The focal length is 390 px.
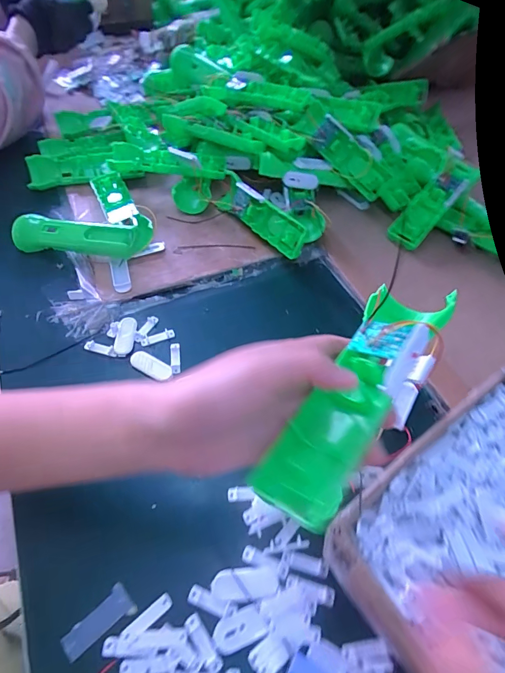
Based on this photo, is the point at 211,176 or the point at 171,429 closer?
the point at 171,429

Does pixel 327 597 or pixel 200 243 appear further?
pixel 200 243

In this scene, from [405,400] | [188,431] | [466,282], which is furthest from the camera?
[466,282]

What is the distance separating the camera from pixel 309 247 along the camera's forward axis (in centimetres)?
52.1

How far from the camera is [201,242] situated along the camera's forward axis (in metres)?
0.515

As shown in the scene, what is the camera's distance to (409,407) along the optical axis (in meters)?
0.387

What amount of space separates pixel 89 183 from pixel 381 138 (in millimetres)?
444

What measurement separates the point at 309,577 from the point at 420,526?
95 millimetres

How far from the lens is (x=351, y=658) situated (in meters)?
0.275

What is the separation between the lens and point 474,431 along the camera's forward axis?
31.0 centimetres

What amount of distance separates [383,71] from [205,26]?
367 mm

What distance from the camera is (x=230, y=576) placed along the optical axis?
0.979ft

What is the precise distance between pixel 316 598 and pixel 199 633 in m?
0.088

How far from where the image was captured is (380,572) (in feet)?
0.842

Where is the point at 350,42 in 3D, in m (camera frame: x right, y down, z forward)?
(0.206, -0.621, 0.823)

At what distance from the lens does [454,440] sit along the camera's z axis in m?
0.306

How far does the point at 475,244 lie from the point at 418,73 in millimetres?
430

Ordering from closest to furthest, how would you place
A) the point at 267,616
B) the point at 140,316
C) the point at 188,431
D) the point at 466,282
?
the point at 188,431 < the point at 267,616 < the point at 140,316 < the point at 466,282

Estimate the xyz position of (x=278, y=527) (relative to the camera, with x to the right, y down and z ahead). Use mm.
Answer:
(22, 158, 324)

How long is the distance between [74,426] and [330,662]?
23.9 centimetres

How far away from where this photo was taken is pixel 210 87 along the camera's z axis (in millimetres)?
597

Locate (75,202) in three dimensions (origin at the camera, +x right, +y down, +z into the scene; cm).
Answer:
(-25.0, -18.9, 55.0)

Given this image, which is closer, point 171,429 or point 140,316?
point 171,429
